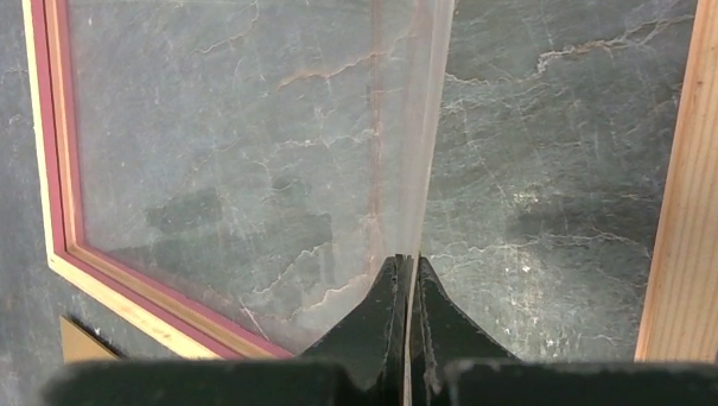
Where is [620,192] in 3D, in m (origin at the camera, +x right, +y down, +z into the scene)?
(0.075, -0.003, 0.140)

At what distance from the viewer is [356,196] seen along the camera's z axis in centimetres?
21.2

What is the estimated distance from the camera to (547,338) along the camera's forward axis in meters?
0.161

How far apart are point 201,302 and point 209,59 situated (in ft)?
0.447

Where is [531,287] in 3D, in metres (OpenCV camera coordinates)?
(0.057, 0.028, 0.163)

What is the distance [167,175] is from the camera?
0.314 metres

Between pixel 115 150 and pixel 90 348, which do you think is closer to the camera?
pixel 115 150

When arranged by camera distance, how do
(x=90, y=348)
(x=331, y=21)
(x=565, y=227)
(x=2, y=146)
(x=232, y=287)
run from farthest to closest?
1. (x=2, y=146)
2. (x=90, y=348)
3. (x=232, y=287)
4. (x=331, y=21)
5. (x=565, y=227)

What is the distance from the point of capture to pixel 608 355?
14.8 cm

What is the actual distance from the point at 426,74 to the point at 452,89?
0.041ft

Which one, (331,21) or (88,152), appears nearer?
(331,21)

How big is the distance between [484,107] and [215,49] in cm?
15.6

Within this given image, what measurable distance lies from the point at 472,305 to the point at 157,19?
239 mm

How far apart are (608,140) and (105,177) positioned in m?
0.341

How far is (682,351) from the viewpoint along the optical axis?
12.4 cm

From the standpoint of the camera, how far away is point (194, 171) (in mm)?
295

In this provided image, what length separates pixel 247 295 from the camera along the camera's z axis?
10.82 inches

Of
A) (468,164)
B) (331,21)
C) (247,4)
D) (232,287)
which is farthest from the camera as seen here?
(232,287)

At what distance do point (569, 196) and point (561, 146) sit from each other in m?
0.015

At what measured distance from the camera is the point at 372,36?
7.72 inches

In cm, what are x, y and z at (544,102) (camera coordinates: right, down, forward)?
(5.7, -3.1, 15.3)

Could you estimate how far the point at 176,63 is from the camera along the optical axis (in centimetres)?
29.3

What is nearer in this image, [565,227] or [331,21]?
[565,227]
